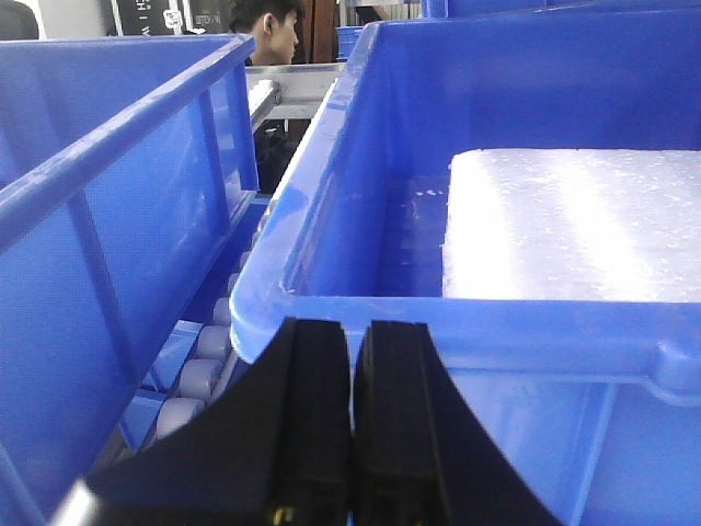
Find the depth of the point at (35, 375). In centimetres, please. 25.9
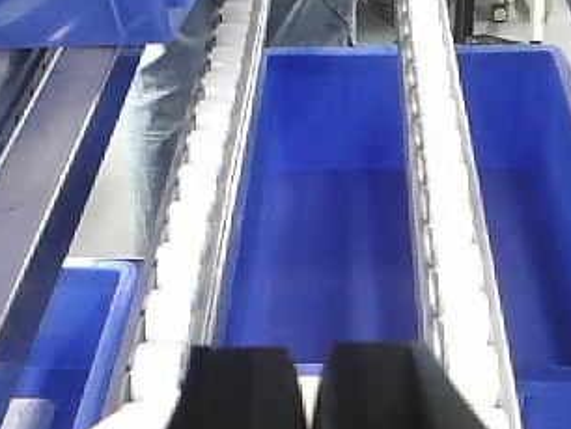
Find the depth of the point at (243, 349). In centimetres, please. 11.0
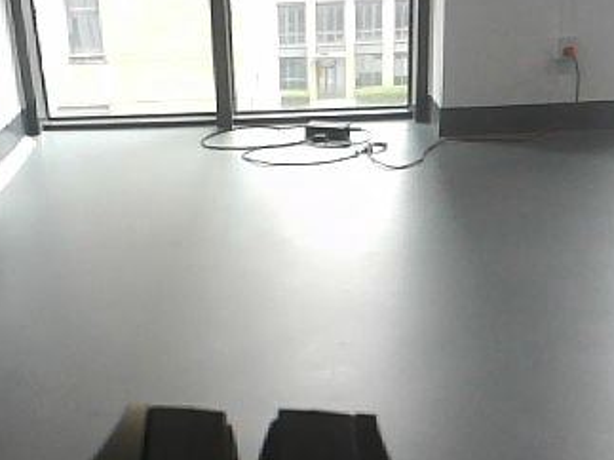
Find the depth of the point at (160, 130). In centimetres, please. 377.7
